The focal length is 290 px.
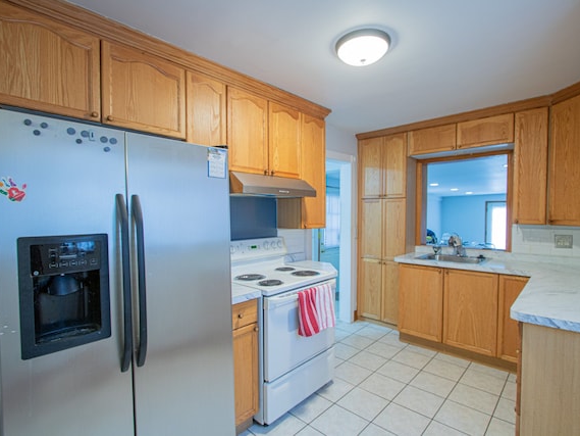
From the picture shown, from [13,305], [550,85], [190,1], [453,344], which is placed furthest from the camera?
[453,344]

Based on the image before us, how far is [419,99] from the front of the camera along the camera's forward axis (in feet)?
8.51

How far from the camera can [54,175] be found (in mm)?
1129

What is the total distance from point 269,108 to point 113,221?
1555 millimetres

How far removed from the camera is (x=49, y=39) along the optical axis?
1.38m

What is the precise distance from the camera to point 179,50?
1.81m

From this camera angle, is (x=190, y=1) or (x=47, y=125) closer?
(x=47, y=125)

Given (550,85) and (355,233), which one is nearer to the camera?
(550,85)

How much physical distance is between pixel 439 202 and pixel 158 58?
3.57m

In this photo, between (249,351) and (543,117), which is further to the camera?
(543,117)

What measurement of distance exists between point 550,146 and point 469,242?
124 centimetres

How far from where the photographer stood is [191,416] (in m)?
1.52

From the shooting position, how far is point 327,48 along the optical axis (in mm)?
1788

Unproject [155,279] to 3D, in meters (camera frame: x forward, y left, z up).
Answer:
(1.37, 0.62, -0.28)

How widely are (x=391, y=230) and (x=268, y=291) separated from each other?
2.12 m

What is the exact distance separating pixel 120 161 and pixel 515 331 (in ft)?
10.6

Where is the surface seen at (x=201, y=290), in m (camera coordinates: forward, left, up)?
(1.54, 0.46, -0.38)

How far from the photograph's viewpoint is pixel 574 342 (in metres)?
1.32

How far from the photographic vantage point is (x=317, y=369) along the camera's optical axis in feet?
7.41

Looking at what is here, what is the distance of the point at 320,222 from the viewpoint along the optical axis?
2.82 m

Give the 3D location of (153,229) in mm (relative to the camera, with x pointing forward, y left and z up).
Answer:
(1371, 633, -52)

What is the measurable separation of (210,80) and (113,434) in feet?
6.62

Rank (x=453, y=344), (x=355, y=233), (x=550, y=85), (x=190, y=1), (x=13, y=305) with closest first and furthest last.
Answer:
1. (x=13, y=305)
2. (x=190, y=1)
3. (x=550, y=85)
4. (x=453, y=344)
5. (x=355, y=233)
